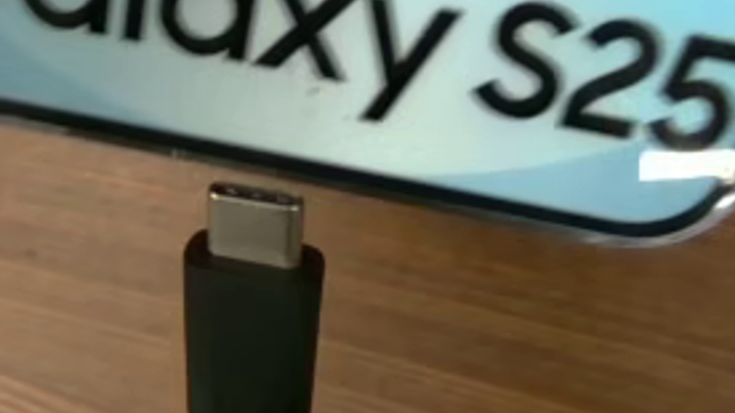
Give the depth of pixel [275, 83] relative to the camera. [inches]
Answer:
About 2.5 in.
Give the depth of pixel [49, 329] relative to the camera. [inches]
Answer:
About 11.0 in.
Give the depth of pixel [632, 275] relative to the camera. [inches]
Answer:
About 9.5 in.
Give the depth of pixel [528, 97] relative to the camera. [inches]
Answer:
About 2.5 in.
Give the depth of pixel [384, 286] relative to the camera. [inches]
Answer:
About 10.0 in.
